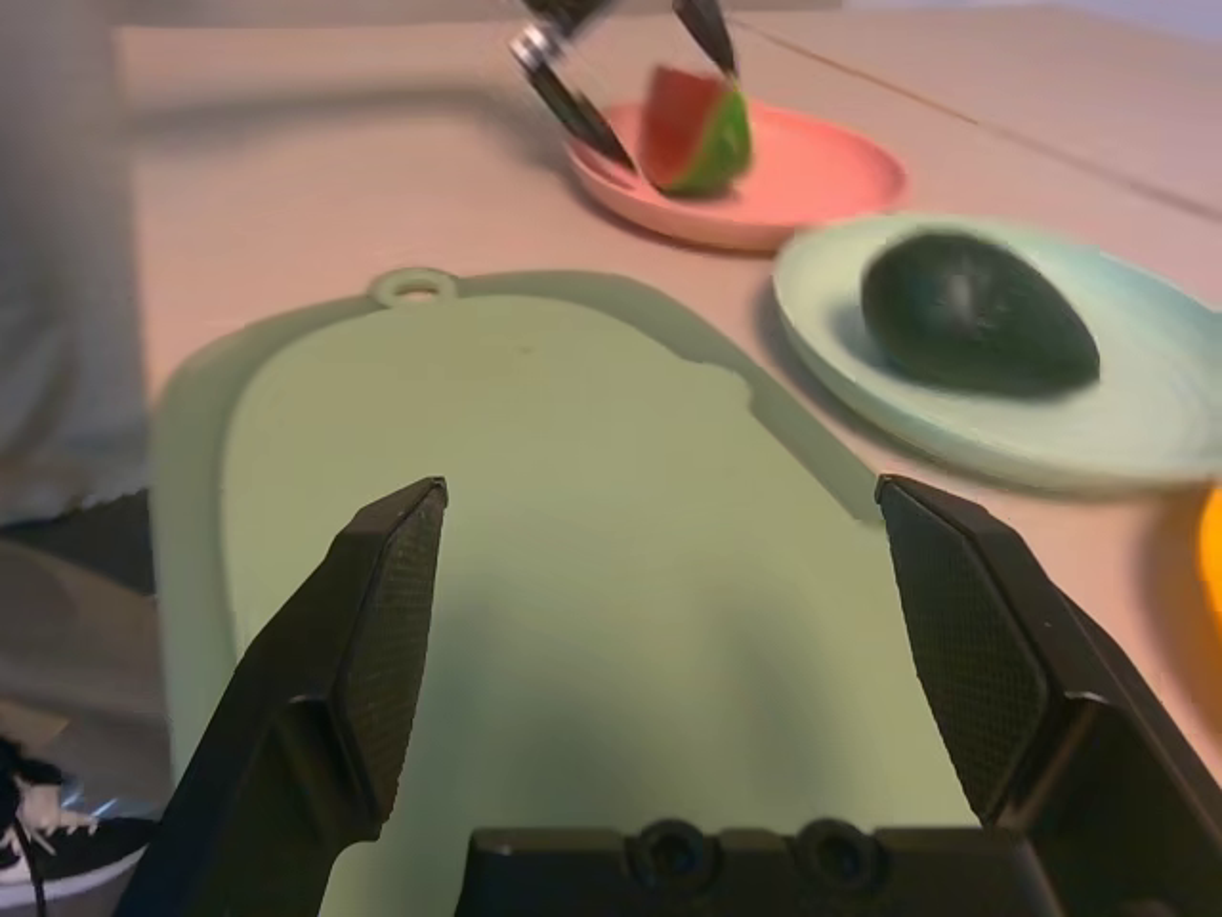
Prompt: What's the range from the camera to the avocado seen at (961, 314)?
Response: Around 10.8 inches.

Prompt: Check whether the watermelon wedge seen at (694, 151) measures more than 2 inches from side to side.
Response: Yes.

Prompt: Between the pink plate seen at (816, 172) and the yellow plate seen at (1215, 535), how far is it?
Response: Around 12.2 inches.

Prompt: Measure how far the watermelon wedge seen at (694, 151) and the avocado seen at (961, 314) are from each other.
Response: Around 7.4 inches.

